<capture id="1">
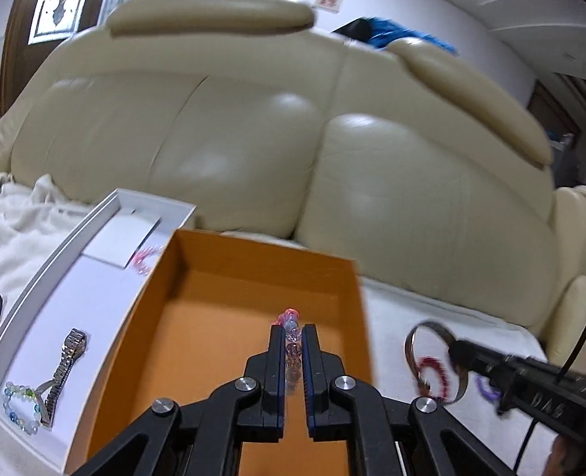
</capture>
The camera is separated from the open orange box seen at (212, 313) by 25.7 cm.
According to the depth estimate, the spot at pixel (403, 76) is 45.0 cm from the camera.
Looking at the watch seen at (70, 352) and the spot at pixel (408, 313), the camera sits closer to the watch seen at (70, 352).
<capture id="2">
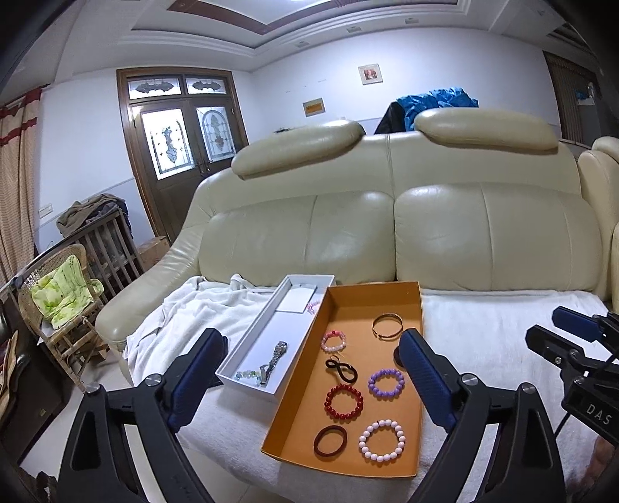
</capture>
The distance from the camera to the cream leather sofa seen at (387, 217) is 61.0 cm.
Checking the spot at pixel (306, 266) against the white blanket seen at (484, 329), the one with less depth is the white blanket seen at (484, 329).
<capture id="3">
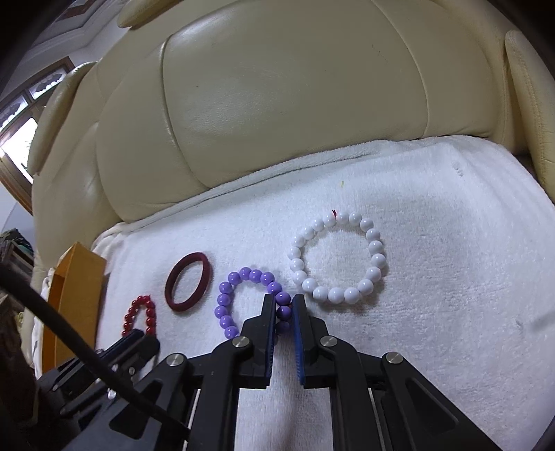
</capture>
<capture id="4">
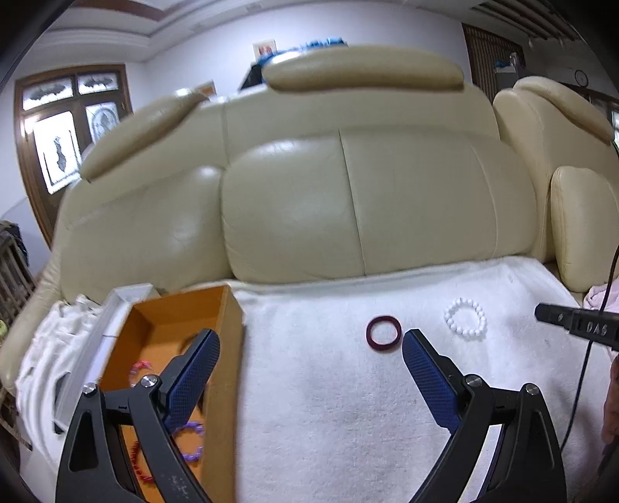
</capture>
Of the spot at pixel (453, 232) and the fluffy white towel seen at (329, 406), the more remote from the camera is the spot at pixel (453, 232).
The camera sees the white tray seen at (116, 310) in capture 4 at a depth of 39.5 cm.
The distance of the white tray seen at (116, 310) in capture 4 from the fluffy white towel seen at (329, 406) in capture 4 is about 48.8 cm.
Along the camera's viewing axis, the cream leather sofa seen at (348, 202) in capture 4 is 35.9 cm out.
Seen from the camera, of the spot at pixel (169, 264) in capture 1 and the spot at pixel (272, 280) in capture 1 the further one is the spot at pixel (272, 280) in capture 1.
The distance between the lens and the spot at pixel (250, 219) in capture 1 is 38.8 cm.
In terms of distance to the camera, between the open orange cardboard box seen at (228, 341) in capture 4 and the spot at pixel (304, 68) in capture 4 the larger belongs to the spot at pixel (304, 68) in capture 4.
